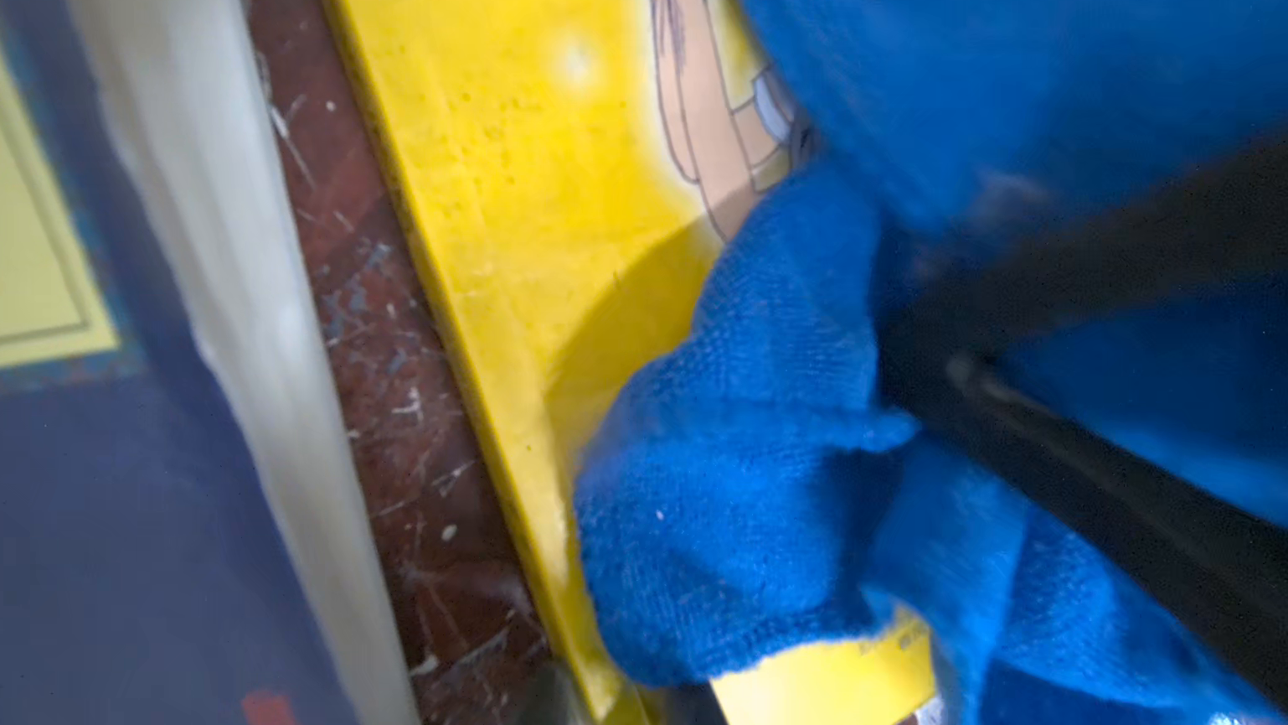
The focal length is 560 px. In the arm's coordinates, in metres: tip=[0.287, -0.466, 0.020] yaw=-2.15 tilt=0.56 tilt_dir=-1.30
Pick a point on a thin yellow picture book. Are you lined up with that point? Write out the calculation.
Thin yellow picture book: pixel (512, 128)
Going straight down, the gripper lands at: (616, 683)
Gap right in the image ≈ -0.017 m
Gap up in the image ≈ 0.083 m
Image right, in the arm's axes = (cos(yaw), sin(yaw)) = (cos(-2.15), sin(-2.15)) = (-0.547, -0.837)
Image up, in the arm's axes = (-sin(yaw), cos(yaw)) = (0.837, -0.547)
Move = gap right × image right + gap up × image up = -0.017 × (-0.547, -0.837) + 0.083 × (0.837, -0.547) = (0.079, -0.031) m
New position = tip + move = (0.287, -0.466) + (0.079, -0.031) = (0.366, -0.497) m
Distance to move = √(0.079² + (-0.031)²) = 0.085 m
Lined up (within 0.02 m)? 0.085 ≥ 0.02, so no
